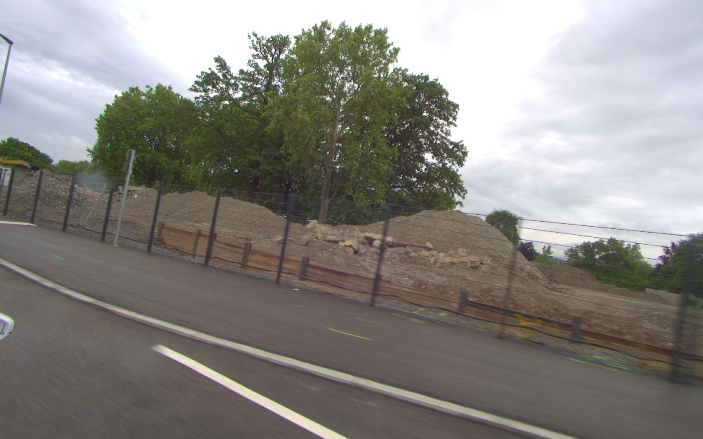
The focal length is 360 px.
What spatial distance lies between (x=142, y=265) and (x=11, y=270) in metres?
2.41

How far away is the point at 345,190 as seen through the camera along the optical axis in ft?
133

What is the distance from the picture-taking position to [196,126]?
4293 cm

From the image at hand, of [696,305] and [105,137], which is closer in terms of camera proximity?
[696,305]

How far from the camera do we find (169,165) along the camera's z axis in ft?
240

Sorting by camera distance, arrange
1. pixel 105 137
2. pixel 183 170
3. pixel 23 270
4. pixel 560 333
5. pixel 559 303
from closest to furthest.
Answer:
pixel 23 270
pixel 560 333
pixel 559 303
pixel 105 137
pixel 183 170

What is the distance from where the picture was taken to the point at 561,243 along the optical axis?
5.97 meters

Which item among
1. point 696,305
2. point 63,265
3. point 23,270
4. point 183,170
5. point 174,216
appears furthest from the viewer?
point 183,170

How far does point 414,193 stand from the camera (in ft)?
172

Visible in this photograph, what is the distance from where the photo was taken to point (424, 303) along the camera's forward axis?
33.1ft

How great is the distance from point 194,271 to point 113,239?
23.6ft

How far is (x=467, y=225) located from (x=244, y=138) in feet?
88.5

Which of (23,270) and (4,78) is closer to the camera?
(23,270)

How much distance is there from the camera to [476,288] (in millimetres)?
17437

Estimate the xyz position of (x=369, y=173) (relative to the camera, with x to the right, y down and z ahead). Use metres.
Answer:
(1.55, -5.23, 34.98)

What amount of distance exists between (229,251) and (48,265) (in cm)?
724

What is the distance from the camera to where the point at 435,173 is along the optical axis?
153 ft

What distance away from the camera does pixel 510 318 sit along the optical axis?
29.8 ft

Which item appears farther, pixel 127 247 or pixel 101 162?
pixel 101 162

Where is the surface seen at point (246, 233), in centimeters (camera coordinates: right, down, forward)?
(-774, 29, 2635)

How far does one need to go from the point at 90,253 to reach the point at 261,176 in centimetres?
3751

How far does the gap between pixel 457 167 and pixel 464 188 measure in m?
3.22

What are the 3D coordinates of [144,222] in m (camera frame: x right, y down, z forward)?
(-12.95, -0.38, 22.42)
